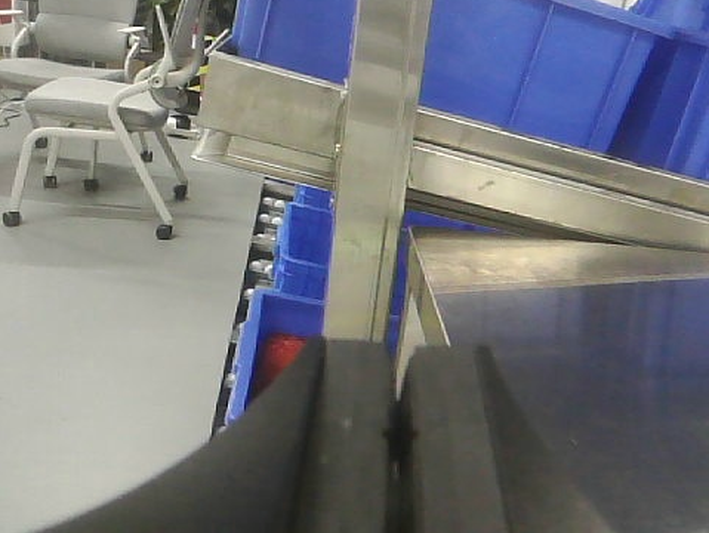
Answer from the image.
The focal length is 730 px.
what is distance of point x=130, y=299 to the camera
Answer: roughly 1.94 m
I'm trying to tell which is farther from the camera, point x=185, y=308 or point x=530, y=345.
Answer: point x=185, y=308
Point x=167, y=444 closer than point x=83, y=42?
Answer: yes
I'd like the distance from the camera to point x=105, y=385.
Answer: roughly 1.59 m
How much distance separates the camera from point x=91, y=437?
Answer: roughly 1.43 m
